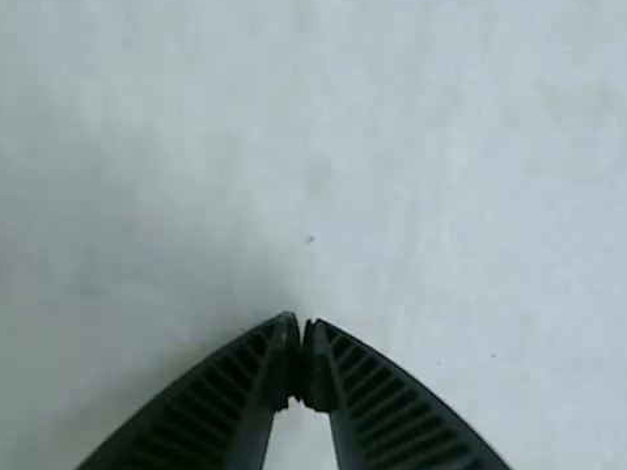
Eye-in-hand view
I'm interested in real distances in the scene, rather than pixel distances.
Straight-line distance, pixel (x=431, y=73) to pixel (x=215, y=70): 5.6 cm.
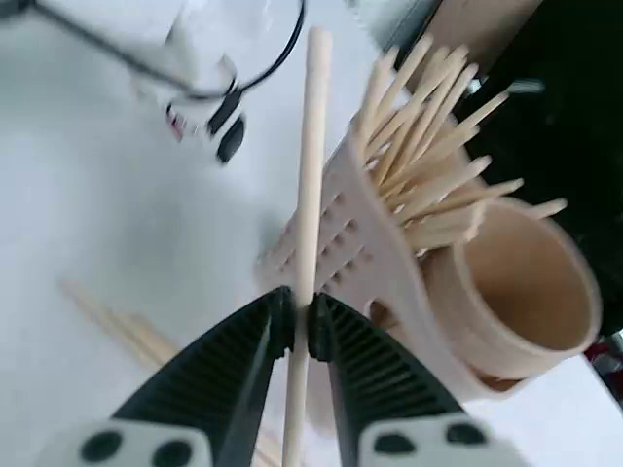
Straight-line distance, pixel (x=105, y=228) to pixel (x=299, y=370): 22.7 cm.
